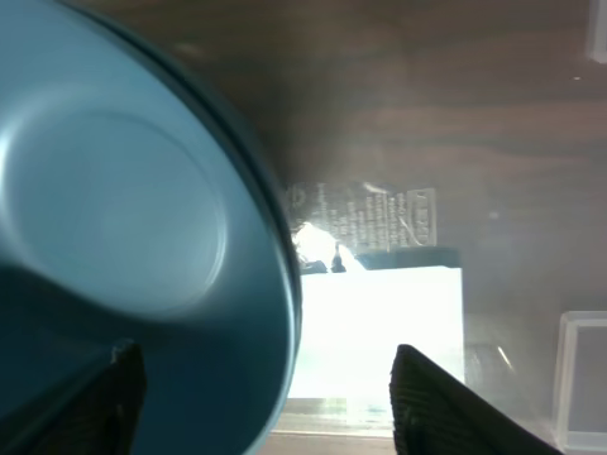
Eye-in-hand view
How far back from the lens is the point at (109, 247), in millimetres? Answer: 176
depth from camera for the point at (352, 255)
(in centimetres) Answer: 18.4
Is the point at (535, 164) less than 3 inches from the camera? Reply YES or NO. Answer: NO
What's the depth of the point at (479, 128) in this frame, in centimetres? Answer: 16.1
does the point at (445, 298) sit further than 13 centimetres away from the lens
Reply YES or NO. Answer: YES
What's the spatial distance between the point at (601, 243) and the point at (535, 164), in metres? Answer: 0.043
